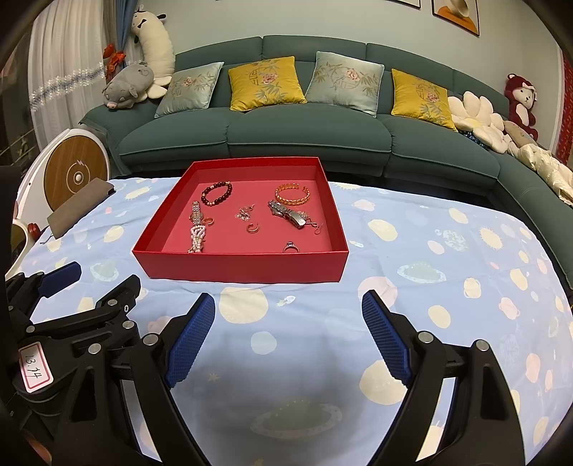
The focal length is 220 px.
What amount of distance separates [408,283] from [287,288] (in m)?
0.146

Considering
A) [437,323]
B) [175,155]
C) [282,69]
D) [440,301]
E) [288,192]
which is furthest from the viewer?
[282,69]

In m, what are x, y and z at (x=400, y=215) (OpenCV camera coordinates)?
(0.188, -0.028, 0.332)

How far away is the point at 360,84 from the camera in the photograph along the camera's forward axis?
95.5 centimetres

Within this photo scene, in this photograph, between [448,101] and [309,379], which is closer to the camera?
[309,379]

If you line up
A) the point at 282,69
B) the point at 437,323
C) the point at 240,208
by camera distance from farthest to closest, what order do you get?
the point at 282,69
the point at 240,208
the point at 437,323

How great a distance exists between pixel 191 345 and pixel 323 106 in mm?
1182

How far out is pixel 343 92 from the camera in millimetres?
993

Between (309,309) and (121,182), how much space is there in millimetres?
553

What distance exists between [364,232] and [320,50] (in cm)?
140.1

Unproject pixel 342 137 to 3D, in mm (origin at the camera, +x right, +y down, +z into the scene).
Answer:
(223, -376, 799)

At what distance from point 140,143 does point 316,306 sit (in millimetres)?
1170

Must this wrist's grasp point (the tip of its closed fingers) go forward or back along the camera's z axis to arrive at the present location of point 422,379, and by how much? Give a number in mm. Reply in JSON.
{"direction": "back", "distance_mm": 83}

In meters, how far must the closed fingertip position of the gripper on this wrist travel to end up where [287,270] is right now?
0.092

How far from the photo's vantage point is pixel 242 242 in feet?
0.944

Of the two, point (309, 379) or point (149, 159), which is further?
point (149, 159)

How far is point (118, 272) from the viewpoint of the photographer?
24.0 centimetres

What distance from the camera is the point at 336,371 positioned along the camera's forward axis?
16.4cm

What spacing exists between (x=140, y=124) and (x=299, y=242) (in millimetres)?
1358

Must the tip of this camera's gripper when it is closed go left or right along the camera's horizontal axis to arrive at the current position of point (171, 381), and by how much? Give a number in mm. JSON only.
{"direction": "left", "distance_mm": 41}

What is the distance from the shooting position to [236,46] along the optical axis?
1086 millimetres

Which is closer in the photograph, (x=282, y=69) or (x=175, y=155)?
(x=175, y=155)

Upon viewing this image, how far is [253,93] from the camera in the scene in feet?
3.338

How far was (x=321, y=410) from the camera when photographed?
13.7cm

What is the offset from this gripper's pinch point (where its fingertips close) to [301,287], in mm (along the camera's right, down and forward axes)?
(15, 23, 104)

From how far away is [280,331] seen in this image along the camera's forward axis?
196mm

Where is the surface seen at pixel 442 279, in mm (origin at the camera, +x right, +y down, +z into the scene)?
(203, 61, 231)
